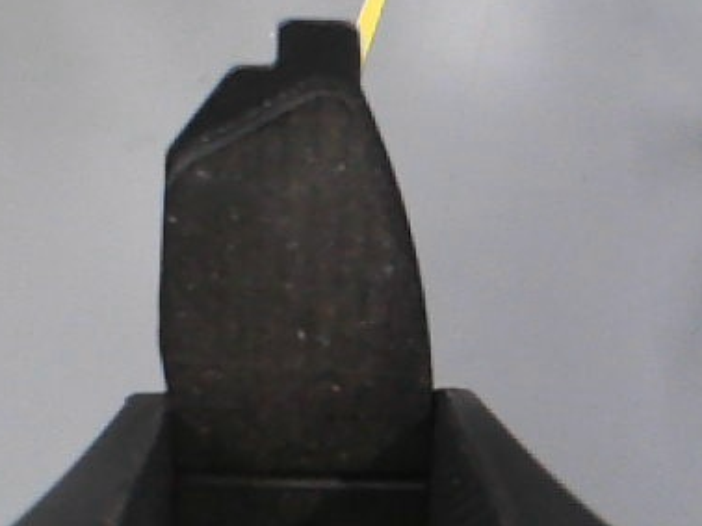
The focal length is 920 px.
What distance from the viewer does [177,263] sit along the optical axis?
0.123 metres

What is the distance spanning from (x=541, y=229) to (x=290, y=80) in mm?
1698

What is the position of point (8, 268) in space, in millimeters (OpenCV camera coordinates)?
(-648, 11, 1706)

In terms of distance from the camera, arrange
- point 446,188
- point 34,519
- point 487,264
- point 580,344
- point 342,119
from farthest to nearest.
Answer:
point 446,188 → point 487,264 → point 580,344 → point 342,119 → point 34,519

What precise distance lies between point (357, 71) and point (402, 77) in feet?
7.106

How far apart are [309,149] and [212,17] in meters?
2.544

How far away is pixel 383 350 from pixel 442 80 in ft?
7.142

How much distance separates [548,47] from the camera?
235.3 centimetres

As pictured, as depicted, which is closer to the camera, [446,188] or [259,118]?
[259,118]

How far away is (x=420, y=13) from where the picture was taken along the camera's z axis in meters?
2.530

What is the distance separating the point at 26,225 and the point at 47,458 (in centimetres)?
60.9

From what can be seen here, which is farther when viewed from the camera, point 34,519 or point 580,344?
point 580,344

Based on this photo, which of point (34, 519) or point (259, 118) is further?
point (259, 118)

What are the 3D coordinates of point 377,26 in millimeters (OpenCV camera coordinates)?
(73, -643, 2479)

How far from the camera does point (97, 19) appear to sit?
8.410ft

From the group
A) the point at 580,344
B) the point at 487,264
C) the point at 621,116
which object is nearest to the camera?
the point at 580,344

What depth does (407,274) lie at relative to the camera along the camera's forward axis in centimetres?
12.3

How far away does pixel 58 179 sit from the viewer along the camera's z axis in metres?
1.936

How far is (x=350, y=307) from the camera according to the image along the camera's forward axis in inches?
4.78

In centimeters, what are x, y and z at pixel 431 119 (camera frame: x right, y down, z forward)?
(18.5, -32.8, 209.8)

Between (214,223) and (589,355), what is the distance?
1.465 metres

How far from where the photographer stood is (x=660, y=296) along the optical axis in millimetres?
1626

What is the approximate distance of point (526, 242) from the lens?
1.751 meters
